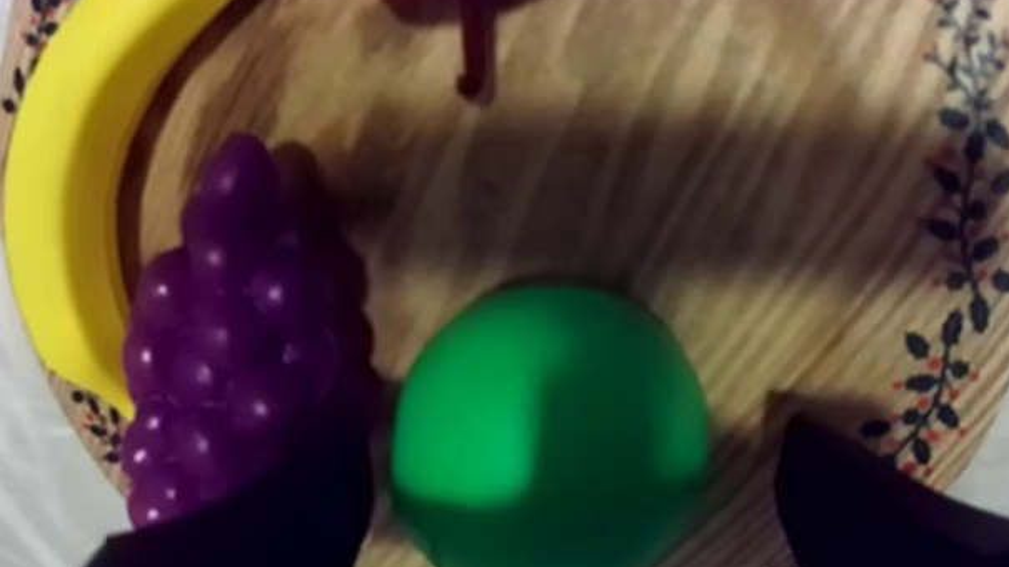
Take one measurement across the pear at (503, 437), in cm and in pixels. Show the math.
Physical span ≈ 6.2 cm
Edge pixels: (392, 437), (709, 437)
Span in pixels = 709 - 392 = 317 px
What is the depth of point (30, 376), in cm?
20.3
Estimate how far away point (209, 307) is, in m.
0.124
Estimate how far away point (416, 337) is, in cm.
16.8
